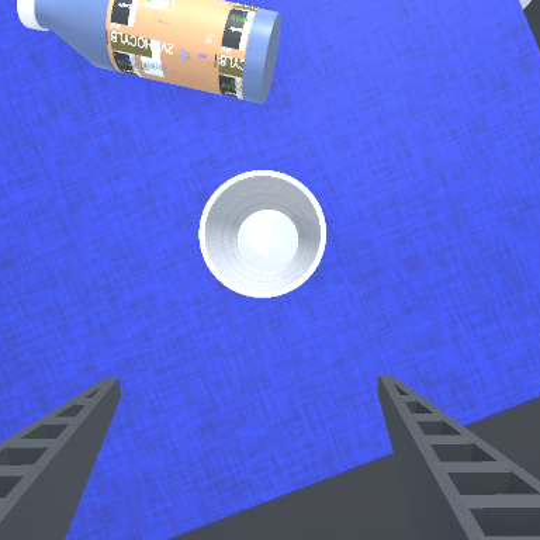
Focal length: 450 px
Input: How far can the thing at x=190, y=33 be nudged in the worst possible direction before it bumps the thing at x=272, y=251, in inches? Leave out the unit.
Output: 2.8
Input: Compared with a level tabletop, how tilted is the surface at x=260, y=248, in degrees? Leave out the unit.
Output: 0
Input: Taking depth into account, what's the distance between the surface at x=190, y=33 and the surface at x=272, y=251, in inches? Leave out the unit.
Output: 6.9
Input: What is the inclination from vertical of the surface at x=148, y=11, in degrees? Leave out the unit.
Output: 88
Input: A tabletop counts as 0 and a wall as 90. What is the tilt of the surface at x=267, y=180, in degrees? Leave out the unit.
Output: 84
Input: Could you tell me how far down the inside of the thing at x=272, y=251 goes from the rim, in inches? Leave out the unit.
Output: 3.1
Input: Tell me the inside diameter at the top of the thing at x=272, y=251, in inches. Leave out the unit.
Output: 3.1
